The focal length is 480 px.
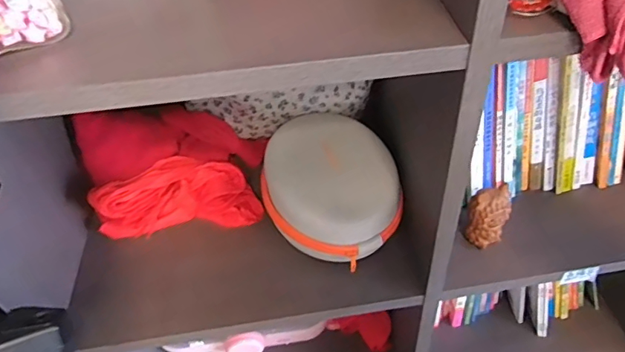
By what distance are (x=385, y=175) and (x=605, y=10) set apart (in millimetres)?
274

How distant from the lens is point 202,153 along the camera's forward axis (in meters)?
0.59

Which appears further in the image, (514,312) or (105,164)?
(514,312)

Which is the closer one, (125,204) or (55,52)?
(55,52)

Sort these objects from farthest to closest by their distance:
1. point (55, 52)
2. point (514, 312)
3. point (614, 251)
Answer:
point (514, 312)
point (614, 251)
point (55, 52)

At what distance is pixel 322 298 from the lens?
515mm

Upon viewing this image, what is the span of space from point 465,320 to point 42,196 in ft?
2.14

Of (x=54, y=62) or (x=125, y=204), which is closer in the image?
(x=54, y=62)

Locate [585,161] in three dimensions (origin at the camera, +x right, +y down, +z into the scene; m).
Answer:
(0.330, -0.018, 0.557)

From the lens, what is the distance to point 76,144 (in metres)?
0.58

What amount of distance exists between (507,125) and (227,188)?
0.31 meters

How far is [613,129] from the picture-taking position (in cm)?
51.3

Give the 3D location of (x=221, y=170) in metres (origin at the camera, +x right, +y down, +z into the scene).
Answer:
(-0.103, -0.006, 0.553)

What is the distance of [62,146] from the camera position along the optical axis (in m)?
0.56

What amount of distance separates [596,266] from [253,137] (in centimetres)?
44.0

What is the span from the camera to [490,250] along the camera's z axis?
0.54 m

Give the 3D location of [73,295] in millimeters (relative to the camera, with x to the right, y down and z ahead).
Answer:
(-256, 129, 537)

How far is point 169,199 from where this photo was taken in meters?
0.57

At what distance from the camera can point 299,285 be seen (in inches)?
20.40

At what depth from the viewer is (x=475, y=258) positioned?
53.8 centimetres

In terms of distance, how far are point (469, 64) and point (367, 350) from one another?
59.6 cm

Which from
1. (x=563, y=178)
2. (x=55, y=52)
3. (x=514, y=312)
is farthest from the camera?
(x=514, y=312)

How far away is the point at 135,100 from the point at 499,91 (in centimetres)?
33.6
